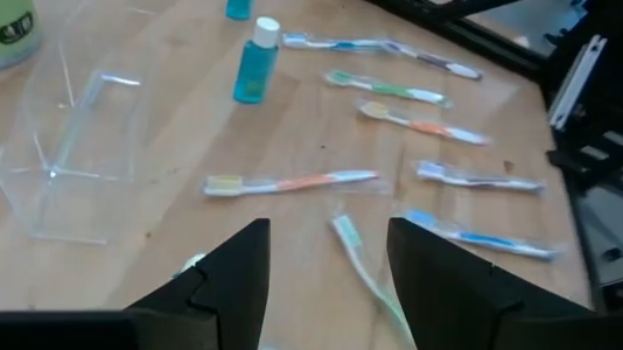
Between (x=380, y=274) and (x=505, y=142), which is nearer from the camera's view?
(x=380, y=274)

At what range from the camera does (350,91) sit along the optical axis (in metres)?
0.47

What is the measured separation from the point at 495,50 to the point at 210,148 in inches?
21.30

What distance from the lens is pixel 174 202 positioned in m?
0.31

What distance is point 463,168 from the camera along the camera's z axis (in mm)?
461

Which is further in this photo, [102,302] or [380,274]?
[380,274]

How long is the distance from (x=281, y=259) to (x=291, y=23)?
0.35 meters

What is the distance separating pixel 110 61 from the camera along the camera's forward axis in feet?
1.22

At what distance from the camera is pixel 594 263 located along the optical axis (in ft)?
1.42

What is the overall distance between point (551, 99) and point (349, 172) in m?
0.45

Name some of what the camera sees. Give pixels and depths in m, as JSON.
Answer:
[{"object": "orange-and-white toothbrush", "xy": [289, 182], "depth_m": 0.355}]

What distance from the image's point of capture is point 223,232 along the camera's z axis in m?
0.31

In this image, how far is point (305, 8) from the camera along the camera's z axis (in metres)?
0.56

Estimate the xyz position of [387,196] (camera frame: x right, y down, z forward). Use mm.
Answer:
(77, 22, 392)

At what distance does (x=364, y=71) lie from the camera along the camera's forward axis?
1.679 feet

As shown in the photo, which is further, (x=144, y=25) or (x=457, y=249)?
(x=144, y=25)

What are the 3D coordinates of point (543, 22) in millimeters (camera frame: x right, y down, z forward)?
(424, -280, 702)

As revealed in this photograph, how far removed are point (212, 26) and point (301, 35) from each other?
0.394 feet
